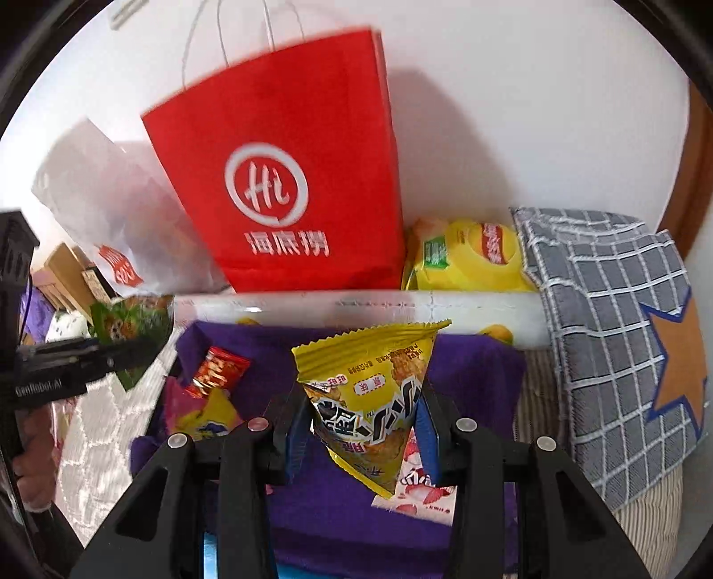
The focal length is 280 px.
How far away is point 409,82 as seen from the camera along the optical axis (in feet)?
0.702

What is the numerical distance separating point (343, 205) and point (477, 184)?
0.185 m

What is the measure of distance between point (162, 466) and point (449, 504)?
18.9cm

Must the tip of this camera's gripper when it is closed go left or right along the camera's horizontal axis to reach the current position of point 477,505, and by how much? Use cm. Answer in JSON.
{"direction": "right", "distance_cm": 2.4}

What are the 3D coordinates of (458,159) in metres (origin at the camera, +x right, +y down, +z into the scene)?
(0.112, -0.166, 0.272)

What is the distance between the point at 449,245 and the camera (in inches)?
11.38

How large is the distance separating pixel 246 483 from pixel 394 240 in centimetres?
22.2

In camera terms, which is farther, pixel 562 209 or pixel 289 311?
pixel 562 209

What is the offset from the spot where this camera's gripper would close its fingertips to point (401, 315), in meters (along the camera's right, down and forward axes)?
(0.034, -0.026, 0.111)

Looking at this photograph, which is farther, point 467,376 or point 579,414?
point 467,376

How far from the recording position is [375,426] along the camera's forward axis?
3.22 inches

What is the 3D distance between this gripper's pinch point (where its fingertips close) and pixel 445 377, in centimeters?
11.9

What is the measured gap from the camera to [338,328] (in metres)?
0.251

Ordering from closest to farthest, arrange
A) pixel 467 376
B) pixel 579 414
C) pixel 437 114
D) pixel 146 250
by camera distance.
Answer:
1. pixel 579 414
2. pixel 467 376
3. pixel 437 114
4. pixel 146 250

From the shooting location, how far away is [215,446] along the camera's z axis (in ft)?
0.223

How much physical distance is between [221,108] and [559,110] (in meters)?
0.341

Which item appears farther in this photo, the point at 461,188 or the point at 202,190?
the point at 461,188

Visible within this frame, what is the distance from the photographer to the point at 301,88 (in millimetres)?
139

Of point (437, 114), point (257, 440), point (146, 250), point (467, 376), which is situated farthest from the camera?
point (146, 250)

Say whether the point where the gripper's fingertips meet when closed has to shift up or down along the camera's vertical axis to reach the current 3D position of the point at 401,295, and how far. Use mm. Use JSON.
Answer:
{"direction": "up", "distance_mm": 43}

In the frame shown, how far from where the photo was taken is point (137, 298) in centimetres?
14.7

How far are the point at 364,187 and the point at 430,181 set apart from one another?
0.472 feet

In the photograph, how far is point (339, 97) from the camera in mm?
142

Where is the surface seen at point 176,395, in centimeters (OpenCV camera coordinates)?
(-16.1, 8.1, 18.9)

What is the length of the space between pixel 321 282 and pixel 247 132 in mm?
171

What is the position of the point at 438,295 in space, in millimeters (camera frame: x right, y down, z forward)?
(70, -6, 243)

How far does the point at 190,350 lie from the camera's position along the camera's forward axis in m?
0.264
